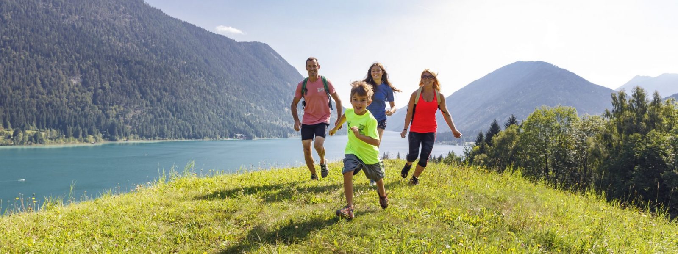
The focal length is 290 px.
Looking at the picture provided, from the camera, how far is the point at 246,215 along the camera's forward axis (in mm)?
4367

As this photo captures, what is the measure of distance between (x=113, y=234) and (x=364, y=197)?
11.7 feet

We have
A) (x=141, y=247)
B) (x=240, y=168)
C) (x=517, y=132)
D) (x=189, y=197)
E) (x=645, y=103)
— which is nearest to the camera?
(x=141, y=247)

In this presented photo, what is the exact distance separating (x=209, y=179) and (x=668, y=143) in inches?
1345

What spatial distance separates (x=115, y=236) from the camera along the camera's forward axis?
11.6 ft

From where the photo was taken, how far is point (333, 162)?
10695mm

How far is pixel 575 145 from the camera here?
117 ft

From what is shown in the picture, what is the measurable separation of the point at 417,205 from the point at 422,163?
147 cm

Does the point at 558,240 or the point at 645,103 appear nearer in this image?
the point at 558,240

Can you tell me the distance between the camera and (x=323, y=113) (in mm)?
6465

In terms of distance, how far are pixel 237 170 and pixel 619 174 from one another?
107 ft

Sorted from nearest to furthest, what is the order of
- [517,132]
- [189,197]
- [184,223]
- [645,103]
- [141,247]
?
[141,247] < [184,223] < [189,197] < [645,103] < [517,132]

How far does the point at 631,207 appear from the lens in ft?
22.1

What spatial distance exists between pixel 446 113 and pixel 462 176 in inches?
71.7

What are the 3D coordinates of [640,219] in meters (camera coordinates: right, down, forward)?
(5.01, 1.54, 4.90)

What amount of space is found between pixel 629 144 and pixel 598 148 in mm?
5238

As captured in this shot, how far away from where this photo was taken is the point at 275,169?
9258 millimetres

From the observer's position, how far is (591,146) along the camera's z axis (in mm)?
32188

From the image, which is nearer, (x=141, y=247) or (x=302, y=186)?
(x=141, y=247)

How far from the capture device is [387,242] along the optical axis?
3.43 meters

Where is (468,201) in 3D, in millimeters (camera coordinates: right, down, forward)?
(2251, 1300, 5117)

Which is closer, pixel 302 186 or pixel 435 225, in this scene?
pixel 435 225

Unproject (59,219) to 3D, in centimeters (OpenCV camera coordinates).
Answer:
(-373, 124, 393)
